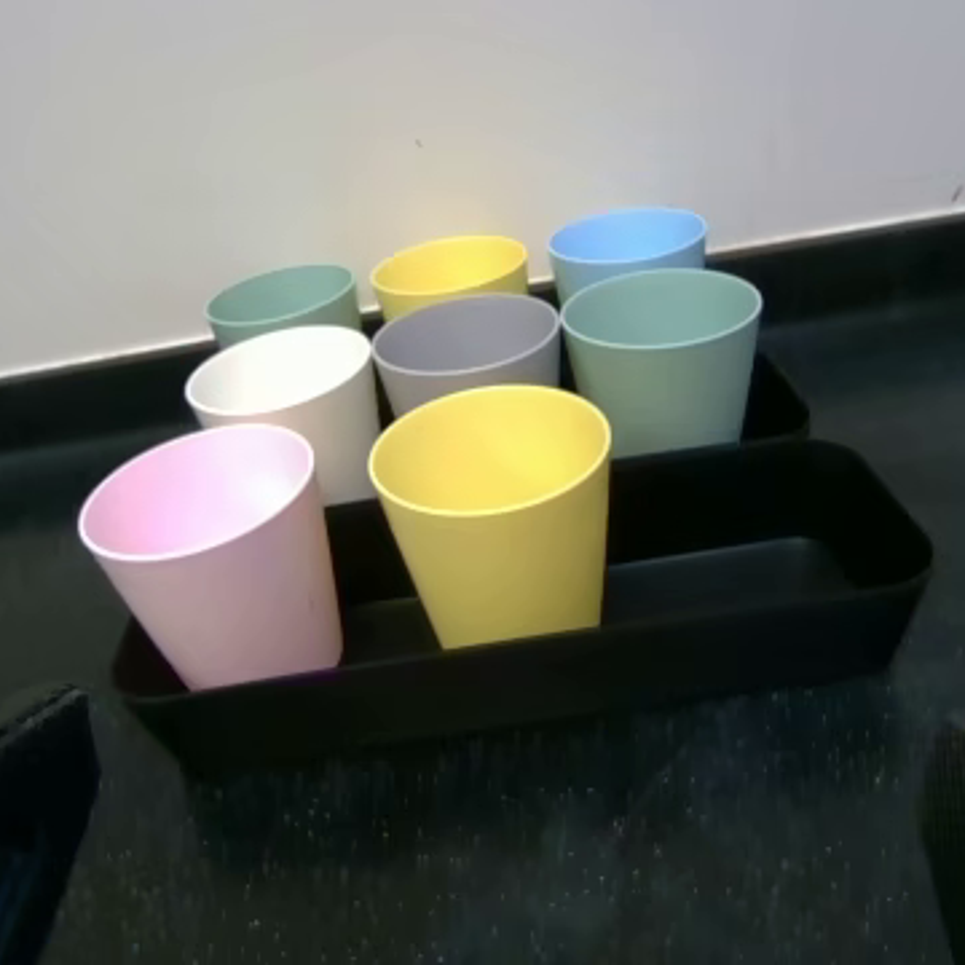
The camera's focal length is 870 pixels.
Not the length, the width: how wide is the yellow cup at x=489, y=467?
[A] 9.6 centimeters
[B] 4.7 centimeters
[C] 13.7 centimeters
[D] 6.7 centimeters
D
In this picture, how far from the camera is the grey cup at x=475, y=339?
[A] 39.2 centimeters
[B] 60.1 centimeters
A
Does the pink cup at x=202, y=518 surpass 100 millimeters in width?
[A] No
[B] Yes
A
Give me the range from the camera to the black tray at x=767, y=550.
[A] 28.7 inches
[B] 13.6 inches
B
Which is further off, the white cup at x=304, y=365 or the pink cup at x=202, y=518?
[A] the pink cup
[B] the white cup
B
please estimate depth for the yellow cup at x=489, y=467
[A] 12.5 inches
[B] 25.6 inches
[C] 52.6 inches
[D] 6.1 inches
A
